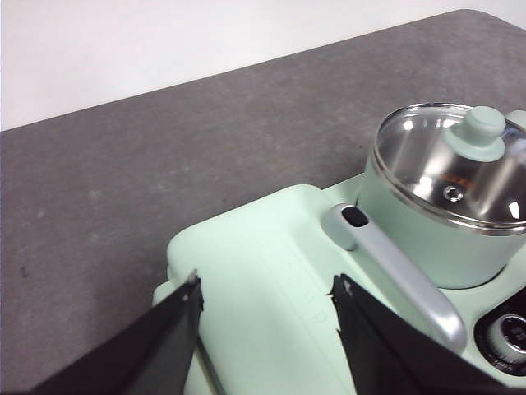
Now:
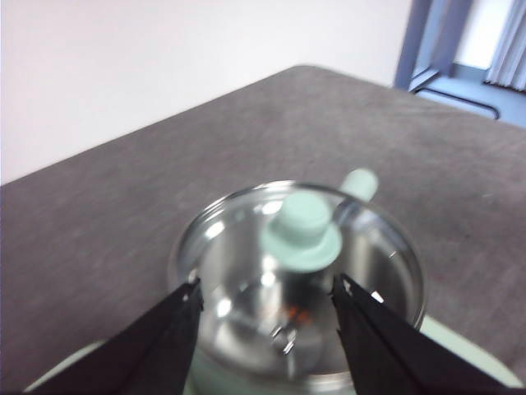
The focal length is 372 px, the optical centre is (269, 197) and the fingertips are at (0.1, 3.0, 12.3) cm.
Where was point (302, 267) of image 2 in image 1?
[473, 157]
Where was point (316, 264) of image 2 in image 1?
[483, 157]
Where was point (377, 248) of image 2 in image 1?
[522, 167]
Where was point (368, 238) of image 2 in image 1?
[517, 158]
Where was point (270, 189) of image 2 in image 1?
[450, 108]
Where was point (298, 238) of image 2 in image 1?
[476, 137]
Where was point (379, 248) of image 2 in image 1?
[524, 167]
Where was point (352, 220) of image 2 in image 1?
[511, 141]
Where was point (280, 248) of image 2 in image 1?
[457, 143]
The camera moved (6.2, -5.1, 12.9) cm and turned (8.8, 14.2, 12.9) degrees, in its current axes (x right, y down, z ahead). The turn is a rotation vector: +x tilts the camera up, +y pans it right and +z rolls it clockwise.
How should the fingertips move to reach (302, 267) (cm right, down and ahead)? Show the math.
Match in image 1: (473, 157)
Lens distortion: small
Corrected for the turn = (473, 157) rotated by (-8.8, -14.2, -12.9) degrees = (358, 185)
Parallax in y = 185 - 267 = -82 px
Pixels from centre = 185 - 197 = -12 px
Depth = (focal length × move down - pixels from centre × move ahead) / parallax = (372 × (-5.1) - (-12) × 12.9) / (-82) = (-1897.2 - (-154.8)) / (-82) = -1742.4 / (-82) = 21.2 cm
Right of the camera = (x - centre x) × depth / focal length = (302 - 269) × 21.2 / 372 = 1.9 cm
Down from the camera = (y - centre y) × depth / focal length = (267 - 197) × 21.2 / 372 = 4.0 cm
From the fingertips = (right, down, depth) - fingertips = (1.9, 4.0, 21.2) - (0.1, 3.0, 12.3) = (1.8, 1.0, 8.9) cm
Would the fingertips close on that exact spot? no
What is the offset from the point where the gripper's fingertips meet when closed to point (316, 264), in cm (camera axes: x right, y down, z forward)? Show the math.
Match in image 1: (483, 157)
Lens distortion: small
Corrected for the turn = (483, 157) rotated by (-8.8, -14.2, -12.9) degrees = (366, 183)
Parallax in y = 183 - 264 = -81 px
Pixels from centre = 183 - 197 = -14 px
Depth = (focal length × move down - pixels from centre × move ahead) / parallax = (372 × (-5.1) - (-14) × 12.9) / (-81) = (-1897.2 - (-180.6)) / (-81) = -1716.6 / (-81) = 21.2 cm
Right of the camera = (x - centre x) × depth / focal length = (316 - 269) × 21.2 / 372 = 2.7 cm
Down from the camera = (y - centre y) × depth / focal length = (264 - 197) × 21.2 / 372 = 3.8 cm
From the fingertips = (right, down, depth) - fingertips = (2.7, 3.8, 21.2) - (0.1, 3.0, 12.3) = (2.6, 0.8, 8.9) cm
Would the fingertips close on that exact spot? no
